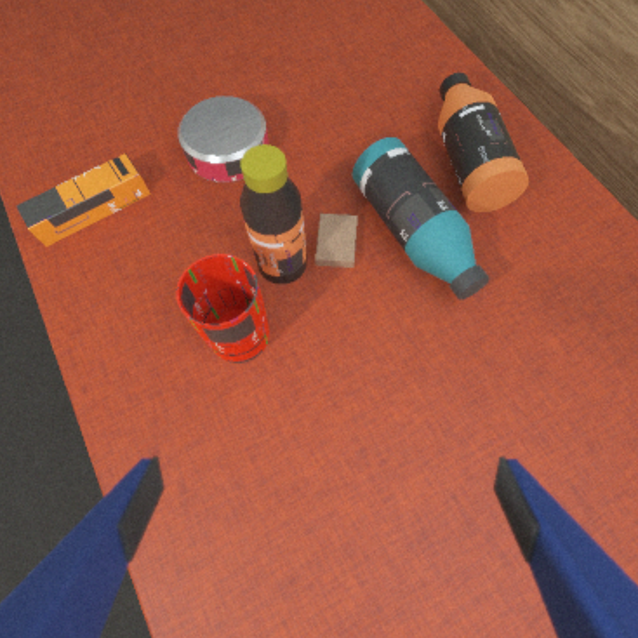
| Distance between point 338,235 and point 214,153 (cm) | 13.9 |
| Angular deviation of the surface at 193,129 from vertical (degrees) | 90 |
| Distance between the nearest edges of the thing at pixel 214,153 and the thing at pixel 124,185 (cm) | 4.7 |
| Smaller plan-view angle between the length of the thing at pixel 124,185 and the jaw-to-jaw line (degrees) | 35 |
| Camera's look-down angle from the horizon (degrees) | 66 |
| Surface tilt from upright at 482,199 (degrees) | 0 |
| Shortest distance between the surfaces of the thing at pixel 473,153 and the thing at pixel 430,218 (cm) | 2.2 |
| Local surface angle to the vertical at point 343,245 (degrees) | 90 |
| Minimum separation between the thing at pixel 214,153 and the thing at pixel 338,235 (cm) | 8.5 |
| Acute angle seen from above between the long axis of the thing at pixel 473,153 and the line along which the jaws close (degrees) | 79 |
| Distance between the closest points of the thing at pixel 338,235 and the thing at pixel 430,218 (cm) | 1.6 |
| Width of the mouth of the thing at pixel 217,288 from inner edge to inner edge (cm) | 5.3 |
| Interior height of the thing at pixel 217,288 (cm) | 8.3 |
